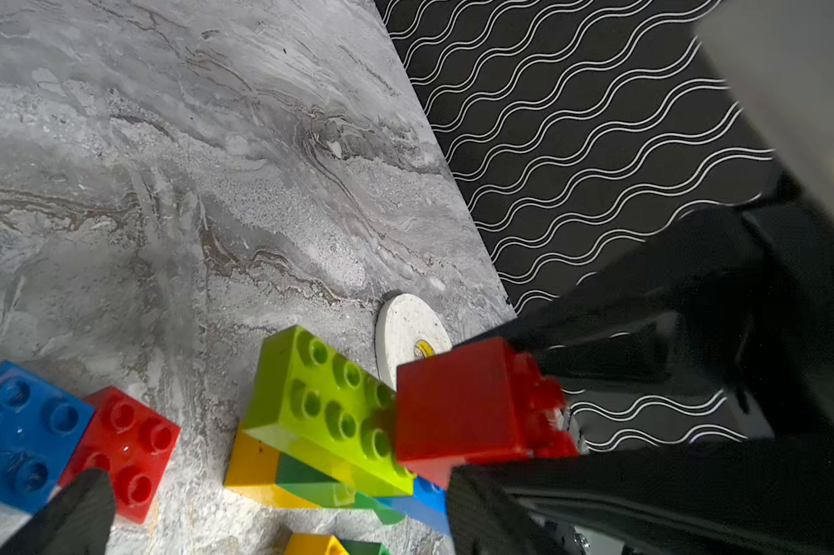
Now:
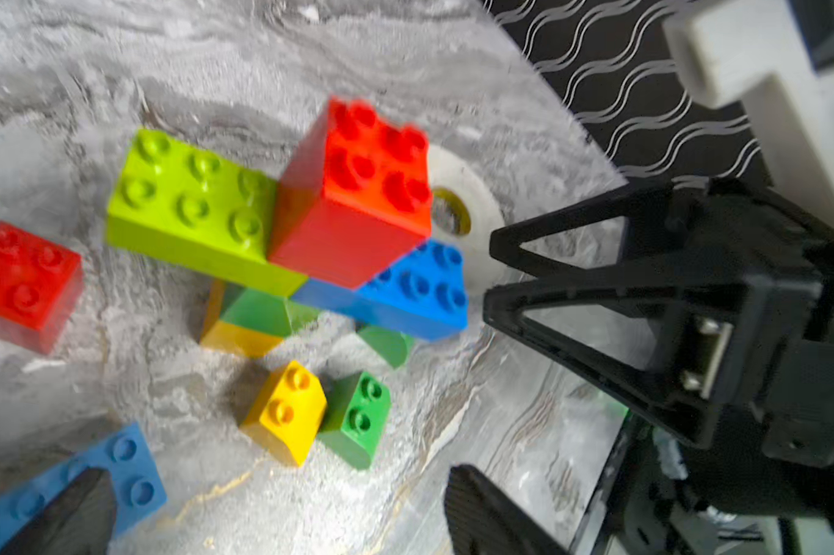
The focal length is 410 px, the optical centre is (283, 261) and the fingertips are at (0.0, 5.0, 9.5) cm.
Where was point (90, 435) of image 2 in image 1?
out of view
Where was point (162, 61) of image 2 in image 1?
[222, 178]
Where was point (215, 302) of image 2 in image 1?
[263, 463]
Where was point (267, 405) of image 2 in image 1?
out of view
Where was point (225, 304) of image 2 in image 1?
[279, 471]
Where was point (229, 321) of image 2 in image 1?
[279, 486]
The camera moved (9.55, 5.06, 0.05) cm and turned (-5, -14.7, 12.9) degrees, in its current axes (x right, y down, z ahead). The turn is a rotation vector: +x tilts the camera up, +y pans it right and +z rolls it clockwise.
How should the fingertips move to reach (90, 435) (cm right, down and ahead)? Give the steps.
Match in image 1: out of view, so can't triangulate
Depth by eye ≈ 17.3 cm
Right of the camera ≈ -8.2 cm
Down from the camera ≈ 6.9 cm
Offset = (right, down, depth) − fingertips = (-8.2, 6.9, 17.3) − (0.0, 5.0, 9.5) = (-8.2, 1.9, 7.8) cm
Would the fingertips close on that exact spot? no
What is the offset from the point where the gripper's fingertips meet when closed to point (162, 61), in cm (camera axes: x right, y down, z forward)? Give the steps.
Match in image 1: (222, 178)
Lens distortion: small
With the camera's turn undone = (222, 178) rotated by (5, 14.7, -12.9) degrees = (306, 145)
Parallax in x = 306 − 162 = 144 px
Pixels from centre = 306 − 283 = 23 px
Depth = (focal length × move right − pixels from centre × move ahead) / parallax = (410 × 9.55 − 23 × 0.05) / 144 = (3915.5 − 1.15) / 144 = 3914.35 / 144 = 27.2 cm
Right of the camera ≈ -8.0 cm
Down from the camera ≈ -12.4 cm
Offset = (right, down, depth) − fingertips = (-8.0, -12.4, 27.2) − (0.0, 5.0, 9.5) = (-8.0, -17.4, 17.7) cm
Would the fingertips close on that exact spot? no
